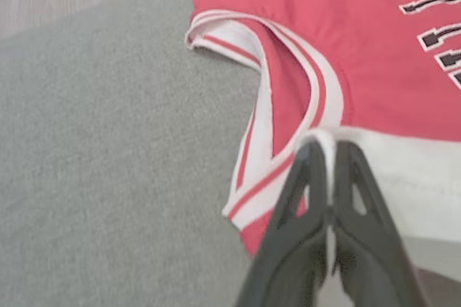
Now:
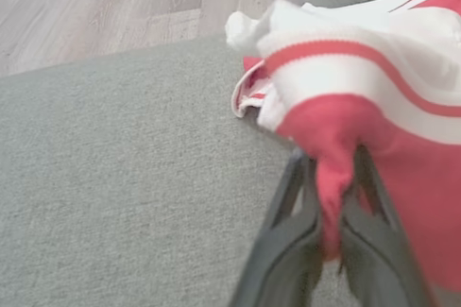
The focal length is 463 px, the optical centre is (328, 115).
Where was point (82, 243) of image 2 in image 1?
[114, 180]
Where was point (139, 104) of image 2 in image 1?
[113, 60]
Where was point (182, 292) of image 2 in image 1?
[216, 194]
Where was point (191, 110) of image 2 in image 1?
[166, 58]
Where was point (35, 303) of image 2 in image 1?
[93, 232]
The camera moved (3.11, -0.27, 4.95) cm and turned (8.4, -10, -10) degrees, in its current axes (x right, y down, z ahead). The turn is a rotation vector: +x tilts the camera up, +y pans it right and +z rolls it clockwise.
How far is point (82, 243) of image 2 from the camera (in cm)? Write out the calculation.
Match in image 1: (114, 180)
Lens distortion: small
With the camera's turn undone = (114, 180) rotated by (-8.4, 10, 10) degrees = (188, 214)
Disparity in x = 188 - 82 = 106 px
Pixels from centre = 188 - 328 = -140 px
Depth = (focal length · move right - pixels from centre · move ahead) / disparity = (463 · 3.11 - (-140) · 4.95) / 106 = (1439.93 - (-693)) / 106 = 2132.93 / 106 = 20.1 cm
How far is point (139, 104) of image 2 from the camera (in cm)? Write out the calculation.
Match in image 1: (113, 60)
Lens distortion: small
With the camera's turn undone = (113, 60) rotated by (-8.4, 10, 10) degrees = (212, 102)
Disparity in x = 212 - 139 = 73 px
Pixels from centre = 212 - 328 = -116 px
Depth = (focal length · move right - pixels from centre · move ahead) / disparity = (463 · 3.11 - (-116) · 4.95) / 73 = (1439.93 - (-574.2)) / 73 = 2014.13 / 73 = 27.6 cm
